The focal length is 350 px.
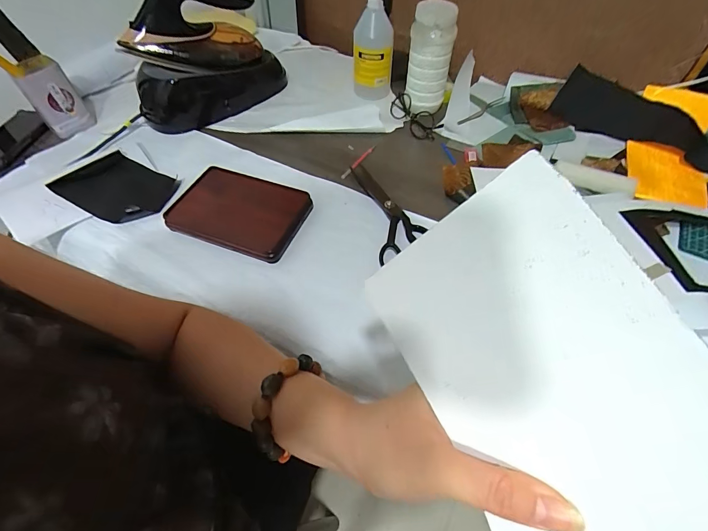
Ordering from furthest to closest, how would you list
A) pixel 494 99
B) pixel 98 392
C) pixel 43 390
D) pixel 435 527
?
pixel 435 527
pixel 494 99
pixel 98 392
pixel 43 390

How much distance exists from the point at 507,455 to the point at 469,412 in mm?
25

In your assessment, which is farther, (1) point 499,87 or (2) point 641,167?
(1) point 499,87

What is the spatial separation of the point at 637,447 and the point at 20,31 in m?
1.085

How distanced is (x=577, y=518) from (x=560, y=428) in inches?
1.38

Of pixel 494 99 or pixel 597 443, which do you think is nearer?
pixel 597 443

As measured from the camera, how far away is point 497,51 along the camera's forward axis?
2.522 ft

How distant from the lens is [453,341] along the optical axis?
18.4 centimetres

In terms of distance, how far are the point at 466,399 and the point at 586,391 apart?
5.6cm

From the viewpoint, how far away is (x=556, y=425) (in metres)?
0.160

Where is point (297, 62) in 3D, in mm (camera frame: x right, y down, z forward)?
(-145, -525, 906)

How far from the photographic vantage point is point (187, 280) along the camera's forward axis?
49.2 cm

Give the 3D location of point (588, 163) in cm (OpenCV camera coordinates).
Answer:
(39.7, -17.3, 59.3)

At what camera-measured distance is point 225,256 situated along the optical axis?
20.04 inches

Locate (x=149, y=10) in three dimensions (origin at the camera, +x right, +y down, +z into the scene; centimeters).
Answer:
(-33.7, -42.2, 58.1)

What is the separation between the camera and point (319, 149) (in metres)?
0.676

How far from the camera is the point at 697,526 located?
0.128m

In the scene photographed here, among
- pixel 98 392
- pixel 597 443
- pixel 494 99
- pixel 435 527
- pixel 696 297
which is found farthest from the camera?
pixel 435 527

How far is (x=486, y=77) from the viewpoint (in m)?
0.783

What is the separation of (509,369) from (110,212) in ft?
1.981

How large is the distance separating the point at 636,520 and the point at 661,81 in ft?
2.564

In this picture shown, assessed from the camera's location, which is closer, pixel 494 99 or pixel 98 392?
pixel 98 392

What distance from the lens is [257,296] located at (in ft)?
1.565
